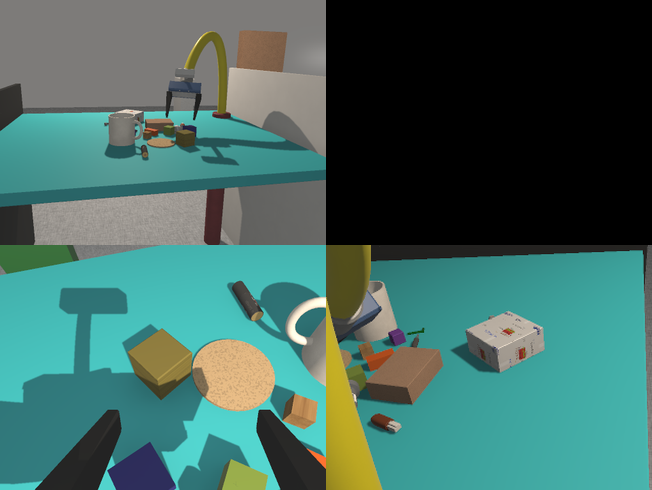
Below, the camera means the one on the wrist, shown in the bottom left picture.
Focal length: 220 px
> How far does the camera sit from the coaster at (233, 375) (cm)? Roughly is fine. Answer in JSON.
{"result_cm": 24}
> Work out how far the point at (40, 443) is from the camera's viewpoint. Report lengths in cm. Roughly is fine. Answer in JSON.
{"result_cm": 22}
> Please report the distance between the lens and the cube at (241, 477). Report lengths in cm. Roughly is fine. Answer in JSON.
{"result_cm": 16}
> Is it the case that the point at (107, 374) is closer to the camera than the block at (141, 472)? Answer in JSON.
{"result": false}
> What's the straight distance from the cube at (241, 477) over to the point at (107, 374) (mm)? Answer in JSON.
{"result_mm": 173}
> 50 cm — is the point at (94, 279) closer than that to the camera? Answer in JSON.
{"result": true}
